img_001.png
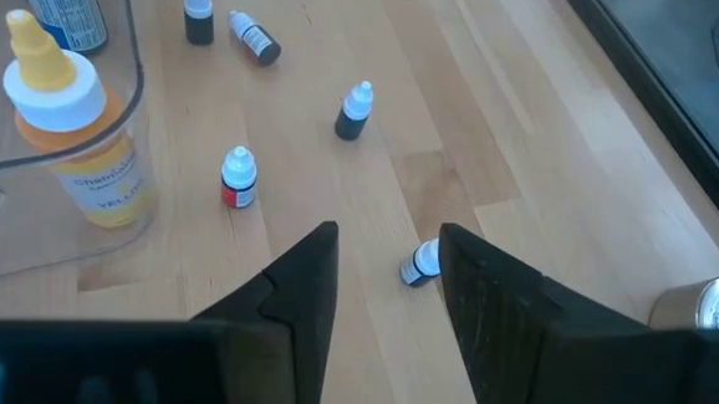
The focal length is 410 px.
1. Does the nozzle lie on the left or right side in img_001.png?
left
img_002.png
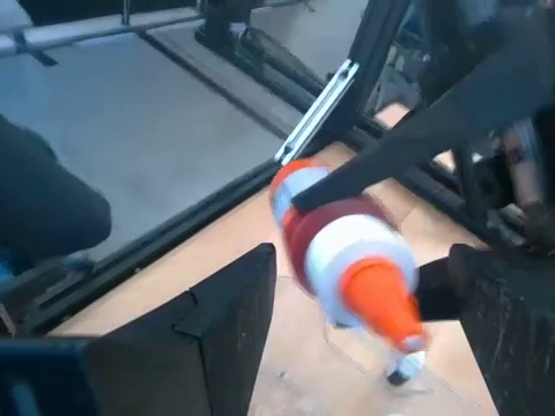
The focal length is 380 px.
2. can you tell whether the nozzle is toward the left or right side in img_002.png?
right
